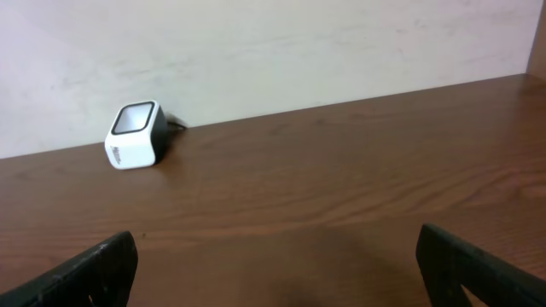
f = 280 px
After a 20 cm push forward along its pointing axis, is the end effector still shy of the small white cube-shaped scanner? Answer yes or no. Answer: yes
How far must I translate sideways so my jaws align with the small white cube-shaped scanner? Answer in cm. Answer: That's 23.5 cm left.
